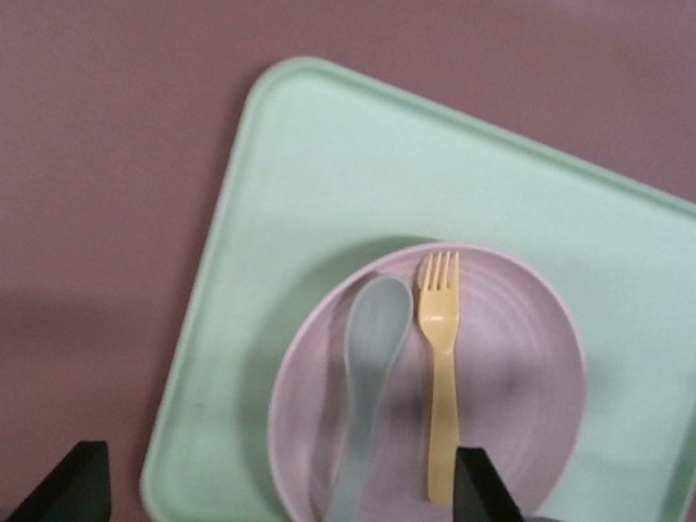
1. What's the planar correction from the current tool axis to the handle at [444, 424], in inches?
Right: 3.3 in / down: 2.0 in.
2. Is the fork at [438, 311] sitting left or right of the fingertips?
Right.
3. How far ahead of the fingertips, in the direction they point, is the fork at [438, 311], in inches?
6.8 in.
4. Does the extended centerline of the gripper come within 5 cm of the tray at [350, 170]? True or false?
False.
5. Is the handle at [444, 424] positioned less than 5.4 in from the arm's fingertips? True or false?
False.
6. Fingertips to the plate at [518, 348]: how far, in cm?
23.6 cm.
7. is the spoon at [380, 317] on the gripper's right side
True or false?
True.
